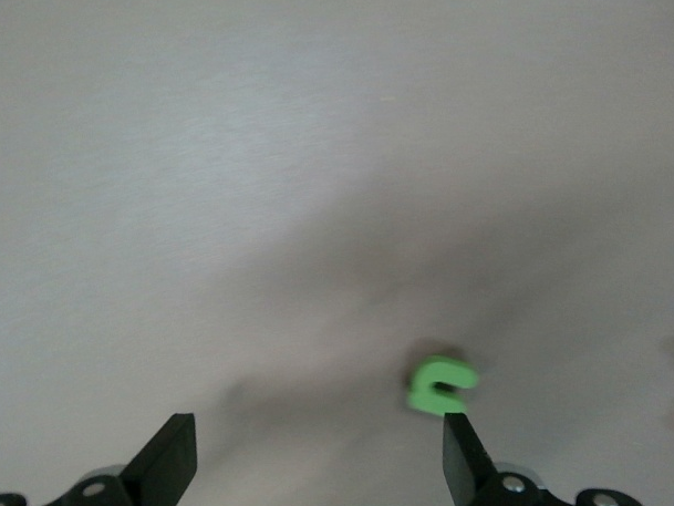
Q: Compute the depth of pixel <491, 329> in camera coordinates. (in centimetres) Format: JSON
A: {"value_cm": 18.1}
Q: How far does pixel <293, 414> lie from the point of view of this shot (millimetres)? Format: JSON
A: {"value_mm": 186}
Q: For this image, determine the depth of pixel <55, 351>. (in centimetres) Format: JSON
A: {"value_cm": 18.3}
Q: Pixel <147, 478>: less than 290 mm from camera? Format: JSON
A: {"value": true}
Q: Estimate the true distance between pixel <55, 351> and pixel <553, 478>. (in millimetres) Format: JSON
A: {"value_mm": 227}
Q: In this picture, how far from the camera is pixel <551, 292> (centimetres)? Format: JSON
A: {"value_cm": 17.9}
